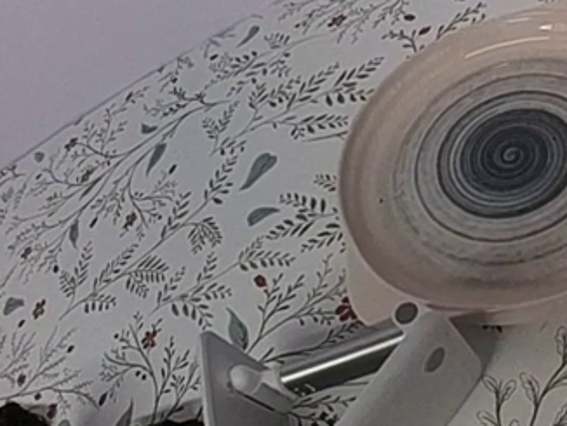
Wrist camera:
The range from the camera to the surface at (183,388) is 33 cm.
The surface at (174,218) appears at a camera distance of 42 cm.
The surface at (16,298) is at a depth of 48 cm.
